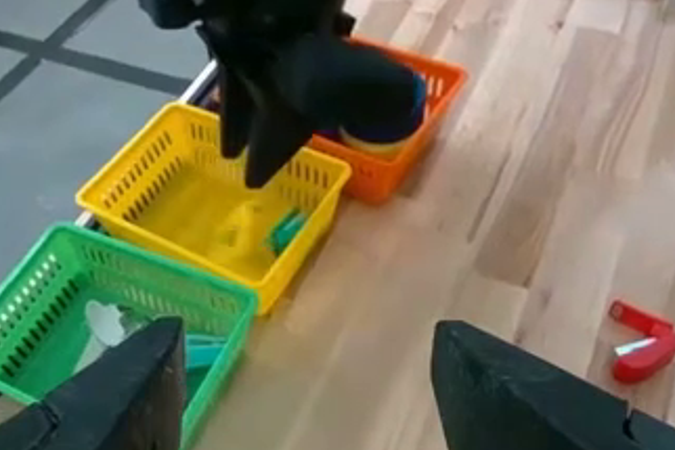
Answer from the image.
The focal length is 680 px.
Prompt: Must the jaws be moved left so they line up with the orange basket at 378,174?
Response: No.

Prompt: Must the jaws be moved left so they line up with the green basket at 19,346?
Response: Yes.

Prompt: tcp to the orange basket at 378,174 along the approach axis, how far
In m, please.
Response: About 0.354 meters, forward only.

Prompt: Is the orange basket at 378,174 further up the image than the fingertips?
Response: Yes.

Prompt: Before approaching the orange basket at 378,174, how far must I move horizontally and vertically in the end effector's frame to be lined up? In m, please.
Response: The gripper should go 0.076 meters right and 0.058 meters down.

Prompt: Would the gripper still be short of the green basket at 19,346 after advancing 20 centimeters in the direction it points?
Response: Yes.

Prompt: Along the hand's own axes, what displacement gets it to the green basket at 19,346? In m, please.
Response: Using the gripper's own axes, the move from the fingertips to the green basket at 19,346 is 0.157 meters left, 0.153 meters down and 0.285 meters forward.

